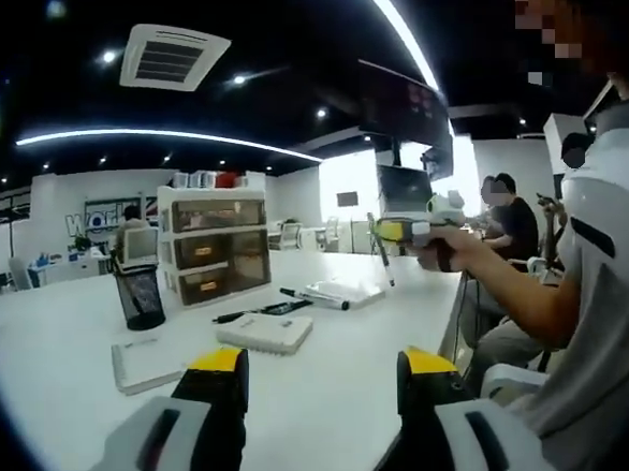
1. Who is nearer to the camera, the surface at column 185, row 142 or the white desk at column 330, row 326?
white desk at column 330, row 326
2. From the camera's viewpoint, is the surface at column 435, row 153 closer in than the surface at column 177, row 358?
No.
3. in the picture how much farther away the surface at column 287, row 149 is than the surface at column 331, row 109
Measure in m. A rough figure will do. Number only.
1.5
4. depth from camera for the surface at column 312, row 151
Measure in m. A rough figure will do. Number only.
5.4
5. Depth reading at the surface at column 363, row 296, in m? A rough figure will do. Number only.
0.4
